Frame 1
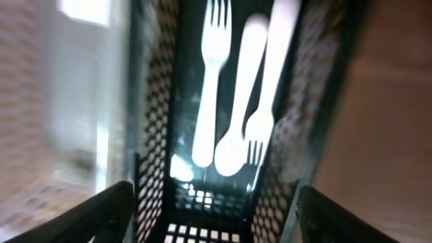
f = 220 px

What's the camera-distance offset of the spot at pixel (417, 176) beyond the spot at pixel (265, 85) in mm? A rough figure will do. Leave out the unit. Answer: 32
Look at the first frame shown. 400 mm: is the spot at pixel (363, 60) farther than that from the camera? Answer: no
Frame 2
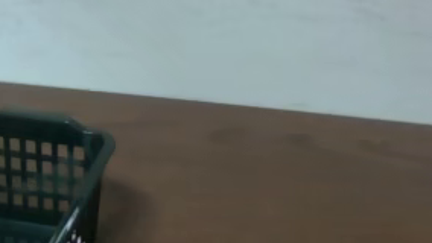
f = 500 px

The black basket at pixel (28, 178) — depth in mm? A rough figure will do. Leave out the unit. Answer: 355
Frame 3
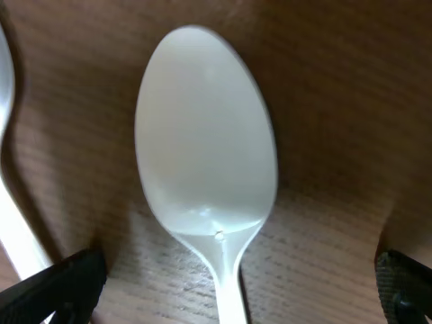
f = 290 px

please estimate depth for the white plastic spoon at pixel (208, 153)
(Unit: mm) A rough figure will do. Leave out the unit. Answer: 80
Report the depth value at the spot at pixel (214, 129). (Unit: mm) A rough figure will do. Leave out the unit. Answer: 77
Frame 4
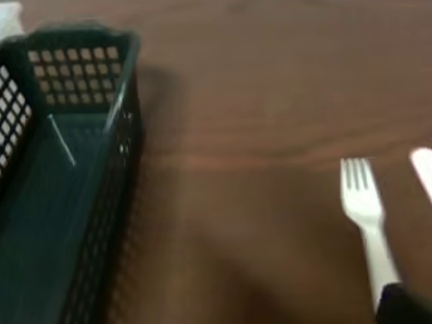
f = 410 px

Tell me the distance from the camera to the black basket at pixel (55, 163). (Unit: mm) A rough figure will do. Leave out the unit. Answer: 348
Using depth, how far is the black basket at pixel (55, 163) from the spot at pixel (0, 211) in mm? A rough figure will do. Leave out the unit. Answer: 61
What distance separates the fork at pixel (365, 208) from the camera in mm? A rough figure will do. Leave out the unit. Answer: 305
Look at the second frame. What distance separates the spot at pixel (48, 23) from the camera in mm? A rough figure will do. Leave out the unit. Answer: 581
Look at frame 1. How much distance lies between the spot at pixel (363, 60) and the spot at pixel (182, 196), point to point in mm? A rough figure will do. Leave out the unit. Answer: 230
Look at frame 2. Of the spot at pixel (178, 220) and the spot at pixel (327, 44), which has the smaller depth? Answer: spot at pixel (178, 220)
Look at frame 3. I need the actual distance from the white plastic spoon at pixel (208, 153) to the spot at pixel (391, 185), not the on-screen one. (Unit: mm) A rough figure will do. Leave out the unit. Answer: 55
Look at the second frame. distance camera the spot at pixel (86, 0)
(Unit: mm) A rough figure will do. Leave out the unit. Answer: 568
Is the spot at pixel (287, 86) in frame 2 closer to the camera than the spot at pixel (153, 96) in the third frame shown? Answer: no
